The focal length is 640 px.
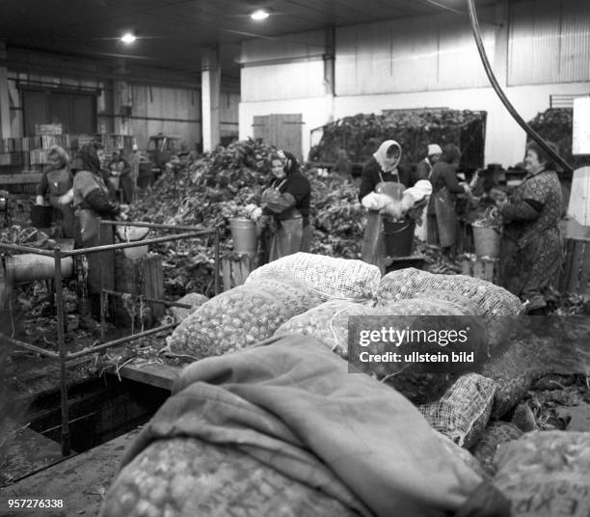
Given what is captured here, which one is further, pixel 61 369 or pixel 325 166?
pixel 325 166

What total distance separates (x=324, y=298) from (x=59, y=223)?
5.37 metres

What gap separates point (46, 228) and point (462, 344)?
6.45 meters

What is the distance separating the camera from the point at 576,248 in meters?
6.54

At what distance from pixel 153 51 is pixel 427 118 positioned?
10435 millimetres

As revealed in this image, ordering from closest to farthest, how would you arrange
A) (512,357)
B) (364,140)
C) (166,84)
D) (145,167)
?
(512,357) < (364,140) < (145,167) < (166,84)

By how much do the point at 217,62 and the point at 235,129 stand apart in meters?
8.41

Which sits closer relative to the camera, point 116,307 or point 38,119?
point 116,307

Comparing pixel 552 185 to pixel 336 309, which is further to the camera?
pixel 552 185

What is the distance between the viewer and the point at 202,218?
9.99 meters

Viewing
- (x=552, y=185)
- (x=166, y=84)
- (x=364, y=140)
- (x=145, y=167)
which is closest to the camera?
(x=552, y=185)

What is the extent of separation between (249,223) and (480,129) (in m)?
7.54

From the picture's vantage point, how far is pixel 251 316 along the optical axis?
301 centimetres

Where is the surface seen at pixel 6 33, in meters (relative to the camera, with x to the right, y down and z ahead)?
(-7.55, -5.88, 16.61)

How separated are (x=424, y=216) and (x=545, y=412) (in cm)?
745

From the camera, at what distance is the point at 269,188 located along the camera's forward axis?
6719 millimetres

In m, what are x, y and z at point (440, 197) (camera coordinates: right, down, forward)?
(2.11, -0.89, 9.25)

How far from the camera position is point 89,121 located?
21.0 meters

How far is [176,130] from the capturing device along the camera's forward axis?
24.5 metres

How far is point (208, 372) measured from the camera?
170 cm

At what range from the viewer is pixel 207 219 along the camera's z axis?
9758 mm

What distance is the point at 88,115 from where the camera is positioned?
68.7 feet

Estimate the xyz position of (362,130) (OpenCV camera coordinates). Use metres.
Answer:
(1.39, -2.65, 13.20)
